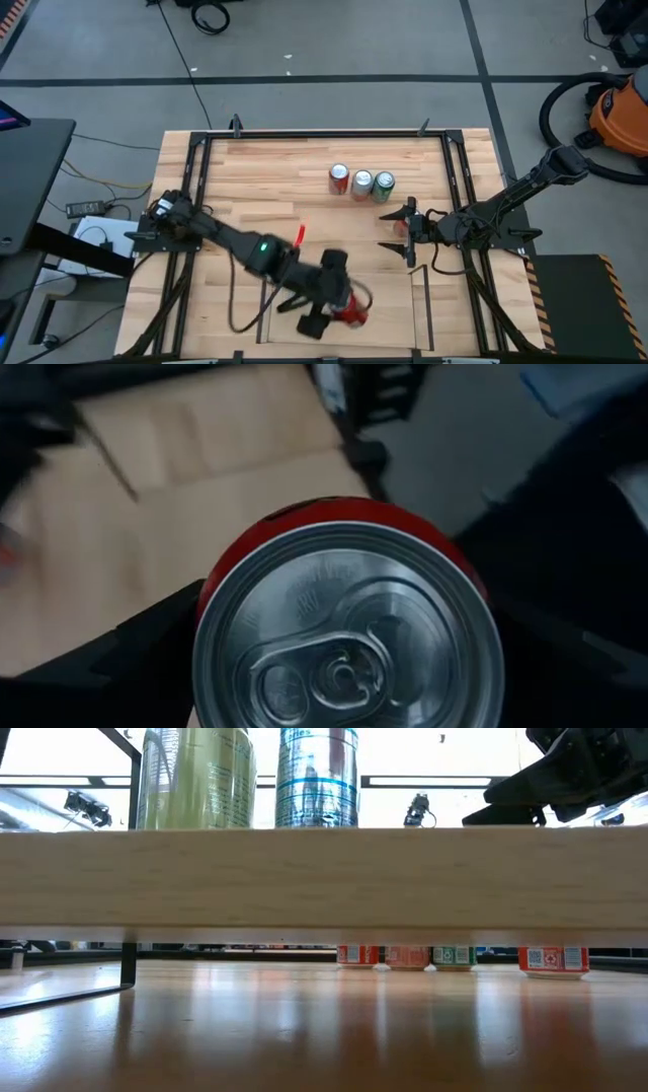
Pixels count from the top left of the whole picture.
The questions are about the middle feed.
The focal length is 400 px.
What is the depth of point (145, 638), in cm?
7.0
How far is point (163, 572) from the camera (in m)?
0.38
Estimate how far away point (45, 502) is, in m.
0.41
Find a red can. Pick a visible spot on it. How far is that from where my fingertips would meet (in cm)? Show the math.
Where the fingertips would meet: pixel (336, 601), depth ≈ 11.0 cm
Red can: pixel (348, 630), depth ≈ 6.9 cm
Forward = object depth − fingertip depth = 6.9 − 11.0 = -4.1 cm
Right of the fingertips ≈ -0.2 cm
Down from the fingertips ≈ -0.2 cm
Distance = √(forward² + right² + down²) = √((-4.1)² + (-0.2)² + (-0.2)²) = 4.1 cm
